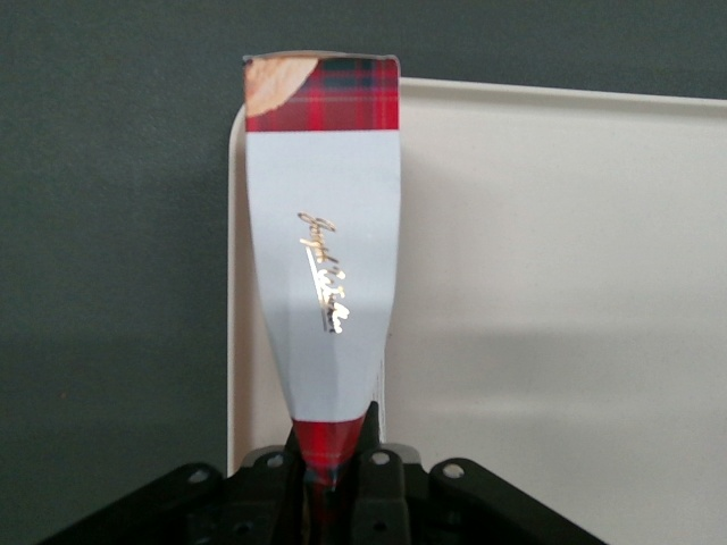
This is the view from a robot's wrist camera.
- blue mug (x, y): no blue mug in this image
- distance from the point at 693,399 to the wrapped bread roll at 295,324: can't see any wrapped bread roll
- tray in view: yep
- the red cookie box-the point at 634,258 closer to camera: the red cookie box
